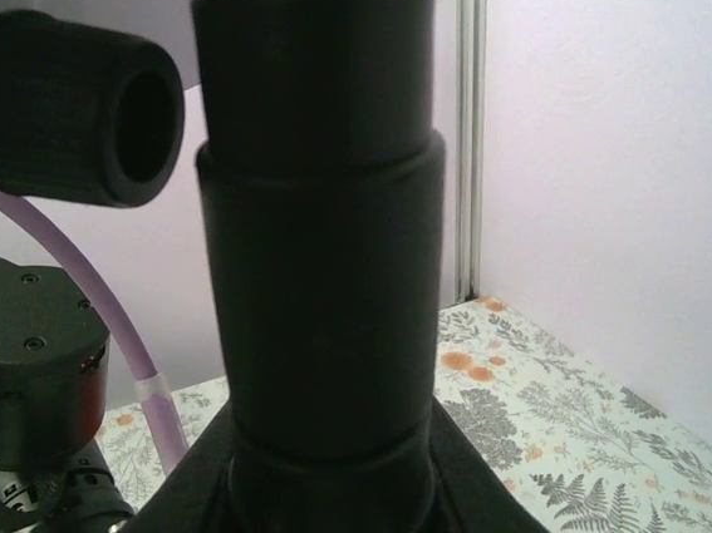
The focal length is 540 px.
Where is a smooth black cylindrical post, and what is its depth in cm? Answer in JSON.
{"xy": [320, 159], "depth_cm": 5.2}
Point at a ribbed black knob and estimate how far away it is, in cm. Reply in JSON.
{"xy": [65, 93], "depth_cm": 7.2}
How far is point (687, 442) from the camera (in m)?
0.58
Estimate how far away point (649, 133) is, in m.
0.56
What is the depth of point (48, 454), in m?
0.21
